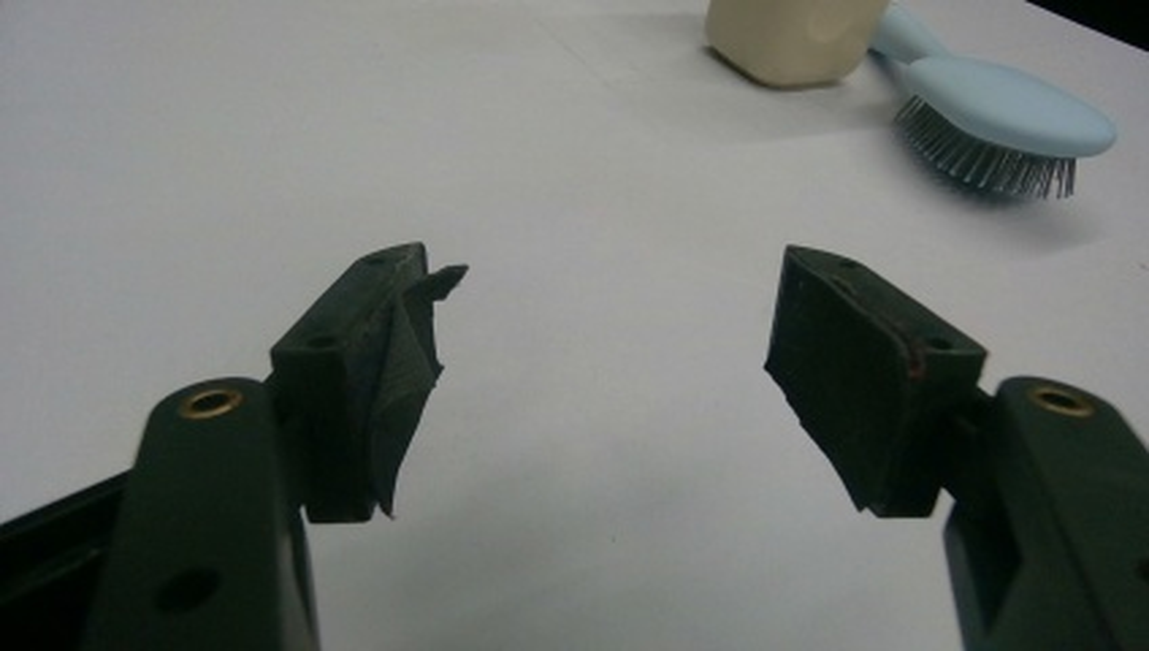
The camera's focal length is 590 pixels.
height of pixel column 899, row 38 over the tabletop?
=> 2.7 cm
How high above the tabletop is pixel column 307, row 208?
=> 0.0 cm
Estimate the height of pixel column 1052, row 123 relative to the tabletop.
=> 4.2 cm
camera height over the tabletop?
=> 13.3 cm
